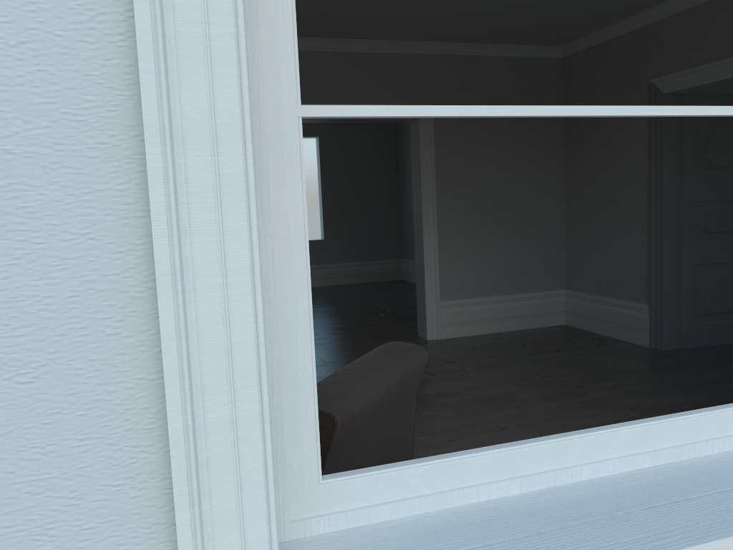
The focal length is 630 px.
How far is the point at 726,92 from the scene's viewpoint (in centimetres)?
688

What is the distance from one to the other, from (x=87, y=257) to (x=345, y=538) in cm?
60

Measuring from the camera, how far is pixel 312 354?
1.02 meters

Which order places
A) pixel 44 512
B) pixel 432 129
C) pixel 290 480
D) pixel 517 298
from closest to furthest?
pixel 44 512 < pixel 290 480 < pixel 432 129 < pixel 517 298

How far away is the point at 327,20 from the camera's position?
4.91 meters

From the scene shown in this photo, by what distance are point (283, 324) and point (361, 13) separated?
14.0ft

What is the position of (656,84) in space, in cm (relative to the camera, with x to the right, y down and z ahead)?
(231, -149, 507)

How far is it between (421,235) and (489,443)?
9.33 ft

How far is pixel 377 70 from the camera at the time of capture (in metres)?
5.68

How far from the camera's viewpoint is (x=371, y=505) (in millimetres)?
1072

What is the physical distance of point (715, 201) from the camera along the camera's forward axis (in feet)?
17.1

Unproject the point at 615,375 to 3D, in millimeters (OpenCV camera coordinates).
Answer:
(1793, 755, 4577)

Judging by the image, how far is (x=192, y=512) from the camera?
0.81 meters

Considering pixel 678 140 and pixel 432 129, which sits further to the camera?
pixel 432 129

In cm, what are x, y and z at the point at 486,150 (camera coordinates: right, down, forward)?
(115, -115, 607)

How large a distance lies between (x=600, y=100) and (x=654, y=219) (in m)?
1.27

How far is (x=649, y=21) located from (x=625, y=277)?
6.96 feet

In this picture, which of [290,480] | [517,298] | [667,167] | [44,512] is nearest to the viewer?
[44,512]

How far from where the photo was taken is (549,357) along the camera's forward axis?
517 centimetres

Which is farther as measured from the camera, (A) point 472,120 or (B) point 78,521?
(A) point 472,120

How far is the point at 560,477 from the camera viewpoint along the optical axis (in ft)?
3.86

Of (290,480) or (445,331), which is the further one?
(445,331)

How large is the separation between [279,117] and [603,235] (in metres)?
5.40
